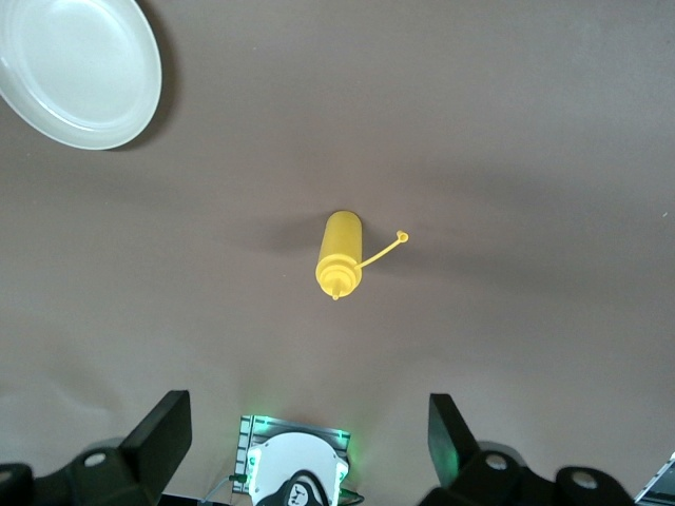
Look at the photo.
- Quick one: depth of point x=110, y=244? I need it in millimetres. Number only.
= 575
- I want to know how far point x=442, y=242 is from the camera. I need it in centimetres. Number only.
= 55.3
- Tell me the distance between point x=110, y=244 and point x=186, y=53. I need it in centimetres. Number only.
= 28.6
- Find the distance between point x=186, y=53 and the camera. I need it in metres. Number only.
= 0.462
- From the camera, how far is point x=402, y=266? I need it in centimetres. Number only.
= 57.1
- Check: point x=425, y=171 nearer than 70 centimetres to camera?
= yes
